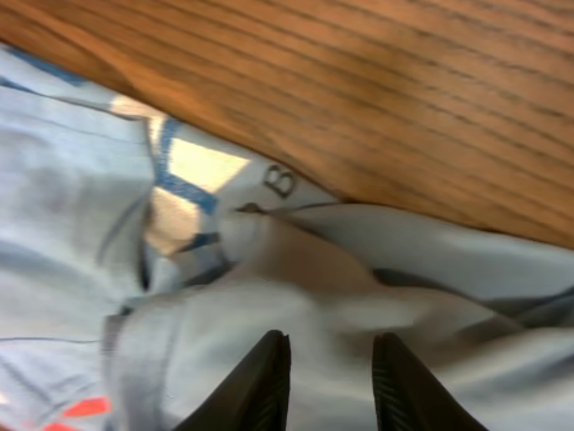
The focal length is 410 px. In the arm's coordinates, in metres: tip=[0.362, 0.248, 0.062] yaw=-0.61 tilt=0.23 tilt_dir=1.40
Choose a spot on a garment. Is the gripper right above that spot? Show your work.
Garment: at (92, 335)
Where the gripper would land: (345, 263)
Gap right in the picture ≈ -0.098 m
Gap up in the picture ≈ -0.031 m
Picture right, in the arm's axes = (cos(yaw), sin(yaw)) = (cos(-0.61), sin(-0.61)) = (0.820, -0.573)
Picture up, in the arm's axes = (-sin(yaw), cos(yaw)) = (0.573, 0.820)
Move = gap right × picture right + gap up × picture up = -0.098 × (0.820, -0.573) + (-0.031) × (0.573, 0.820) = (-0.098, 0.031) m
Goal = tip + move = (0.362, 0.248) + (-0.098, 0.031) = (0.264, 0.279) m
Distance to move = √((-0.098)² + 0.031²) = 0.103 m
Lined up (within 0.02 m)? 0.103 ≥ 0.02, so no
